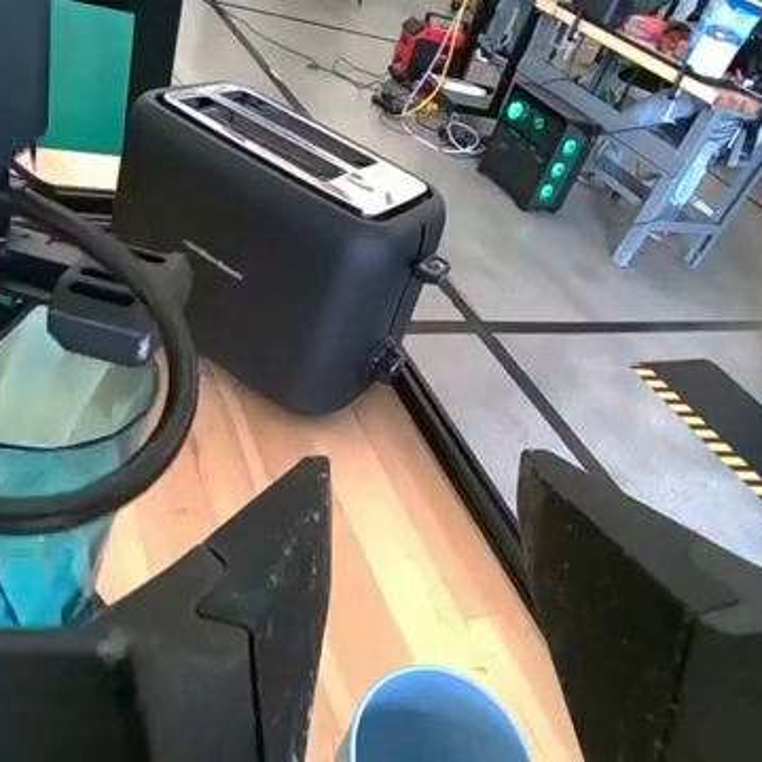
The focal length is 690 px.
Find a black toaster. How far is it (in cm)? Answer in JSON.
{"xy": [303, 223], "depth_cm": 45.1}
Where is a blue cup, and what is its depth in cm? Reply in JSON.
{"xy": [430, 718], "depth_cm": 29.8}
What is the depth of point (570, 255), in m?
3.160
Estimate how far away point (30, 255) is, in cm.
22.0
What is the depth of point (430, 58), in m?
4.138
